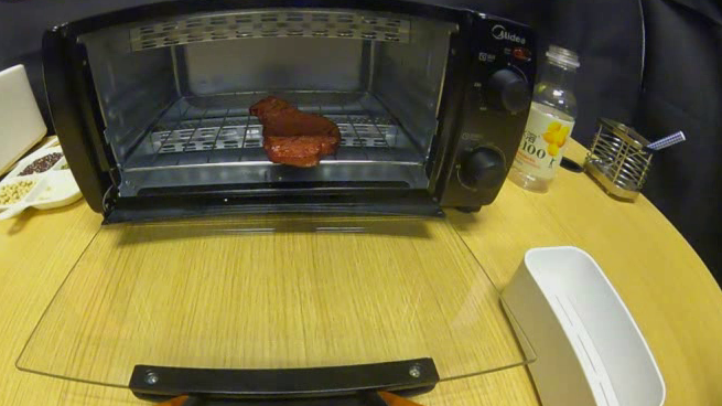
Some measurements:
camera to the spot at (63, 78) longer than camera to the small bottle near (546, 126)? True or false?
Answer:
False.
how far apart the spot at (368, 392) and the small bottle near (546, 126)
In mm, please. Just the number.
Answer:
325
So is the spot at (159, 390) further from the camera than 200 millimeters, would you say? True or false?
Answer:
False.
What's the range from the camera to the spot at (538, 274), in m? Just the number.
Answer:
0.231
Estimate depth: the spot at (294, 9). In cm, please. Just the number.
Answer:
18.1
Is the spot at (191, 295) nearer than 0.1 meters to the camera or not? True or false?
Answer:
False.
